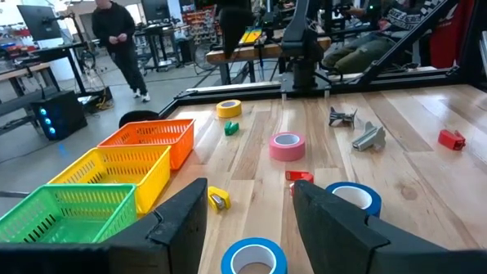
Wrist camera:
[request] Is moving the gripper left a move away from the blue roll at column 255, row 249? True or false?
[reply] true
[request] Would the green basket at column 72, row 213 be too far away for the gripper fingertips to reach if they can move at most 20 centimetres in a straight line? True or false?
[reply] true
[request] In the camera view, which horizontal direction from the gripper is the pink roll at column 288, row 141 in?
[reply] right
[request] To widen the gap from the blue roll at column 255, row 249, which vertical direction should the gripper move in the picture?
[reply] up
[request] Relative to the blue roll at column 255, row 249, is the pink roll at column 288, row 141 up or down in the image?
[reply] up
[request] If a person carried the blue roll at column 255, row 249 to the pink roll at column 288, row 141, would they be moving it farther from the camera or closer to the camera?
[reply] farther
